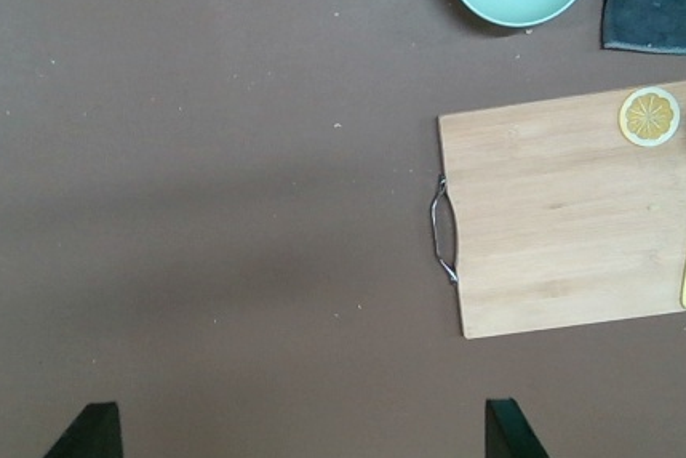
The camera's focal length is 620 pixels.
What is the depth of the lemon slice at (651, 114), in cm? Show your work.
Real span: about 5.9 cm
Endpoints: (628, 138), (672, 94)
Apparent span = sqrt((672 - 628)^2 + (138 - 94)^2) = 62 px
Distance from the camera = focal length * real span / apparent span = 620 * 5.9 / 62 = 59.0 cm
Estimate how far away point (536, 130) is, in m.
0.613
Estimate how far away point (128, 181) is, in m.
0.639
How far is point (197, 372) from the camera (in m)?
0.678
